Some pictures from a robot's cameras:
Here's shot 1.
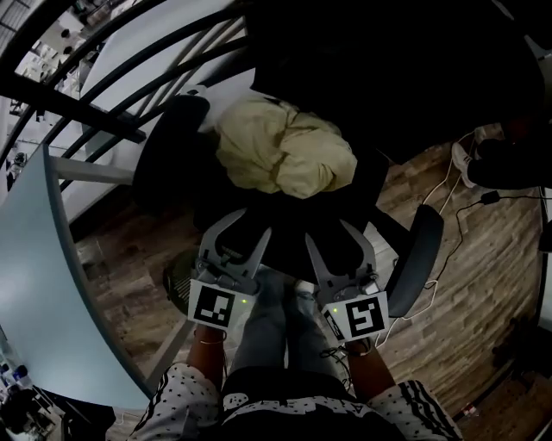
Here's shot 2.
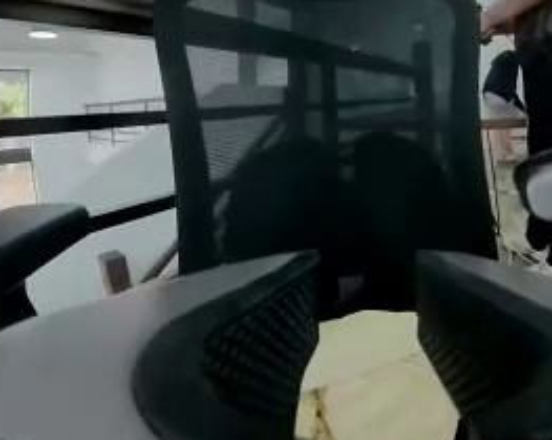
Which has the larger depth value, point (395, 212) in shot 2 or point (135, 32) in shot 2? point (135, 32) in shot 2
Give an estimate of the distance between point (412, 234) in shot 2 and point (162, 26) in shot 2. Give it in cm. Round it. 47
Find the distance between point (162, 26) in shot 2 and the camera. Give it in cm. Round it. 39
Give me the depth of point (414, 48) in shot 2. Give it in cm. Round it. 39
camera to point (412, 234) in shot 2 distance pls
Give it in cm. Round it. 45
